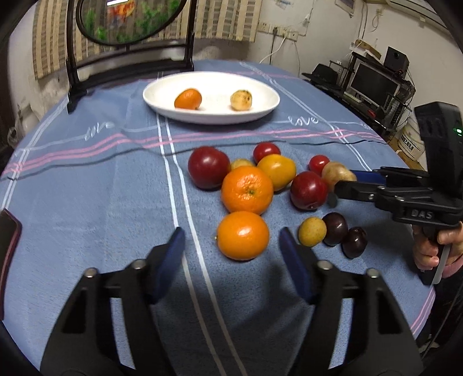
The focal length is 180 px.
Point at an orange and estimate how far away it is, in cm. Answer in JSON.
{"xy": [246, 187], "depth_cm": 14.0}
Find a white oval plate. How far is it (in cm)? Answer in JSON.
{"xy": [216, 86], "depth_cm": 36.3}
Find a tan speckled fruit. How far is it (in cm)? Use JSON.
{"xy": [242, 98], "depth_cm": 26.6}
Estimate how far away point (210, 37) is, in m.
0.793
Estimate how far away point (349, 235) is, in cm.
13.7
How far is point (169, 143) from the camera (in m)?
0.218
